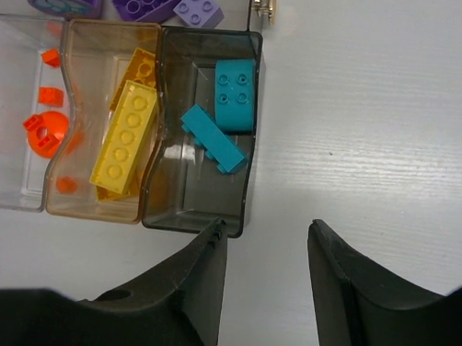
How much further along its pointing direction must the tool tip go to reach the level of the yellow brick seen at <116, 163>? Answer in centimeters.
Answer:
13.3cm
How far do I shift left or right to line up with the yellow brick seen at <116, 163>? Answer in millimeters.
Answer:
132mm left
